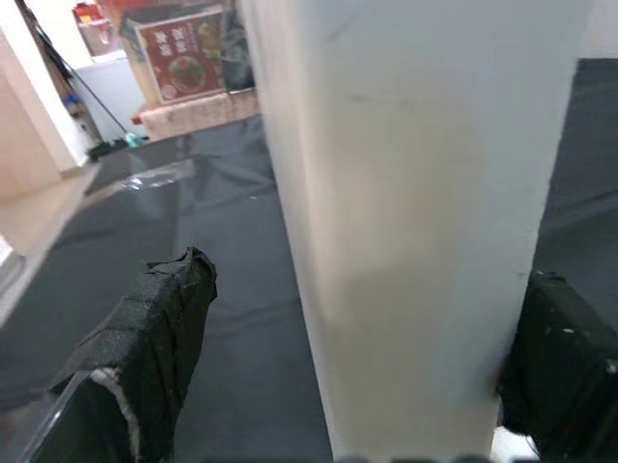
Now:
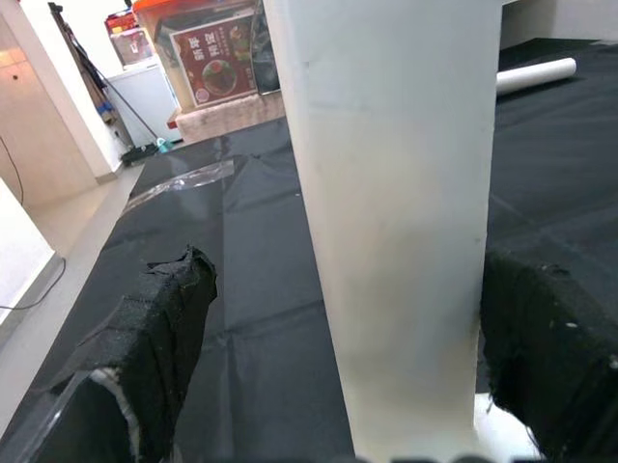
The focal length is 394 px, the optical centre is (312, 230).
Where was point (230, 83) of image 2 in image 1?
[198, 80]
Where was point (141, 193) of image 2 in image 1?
[97, 191]
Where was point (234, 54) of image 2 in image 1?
[202, 51]
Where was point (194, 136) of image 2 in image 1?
[160, 133]
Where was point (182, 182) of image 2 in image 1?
[138, 181]
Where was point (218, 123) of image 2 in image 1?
[185, 121]
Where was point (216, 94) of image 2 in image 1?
[184, 90]
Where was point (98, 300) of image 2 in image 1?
[39, 304]
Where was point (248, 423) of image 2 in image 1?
[180, 433]
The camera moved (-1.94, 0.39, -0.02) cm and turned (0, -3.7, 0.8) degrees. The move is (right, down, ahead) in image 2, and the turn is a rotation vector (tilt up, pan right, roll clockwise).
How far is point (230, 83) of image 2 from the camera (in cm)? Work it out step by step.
In image 1: (198, 80)
Lens distortion: small
With the camera's turn undone = (198, 80) rotated by (0, 3.7, -0.8) degrees = (223, 84)
Shift in x = 223 - 230 = -7 px, too small to triangulate
Estimated depth: about 105.6 cm
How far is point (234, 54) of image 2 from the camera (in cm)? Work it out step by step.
In image 1: (202, 51)
Lens distortion: small
With the camera's turn undone = (202, 51) rotated by (0, 3.7, -0.8) degrees = (227, 55)
Shift in x = 227 - 234 = -7 px, too small to triangulate
Estimated depth: about 102.0 cm
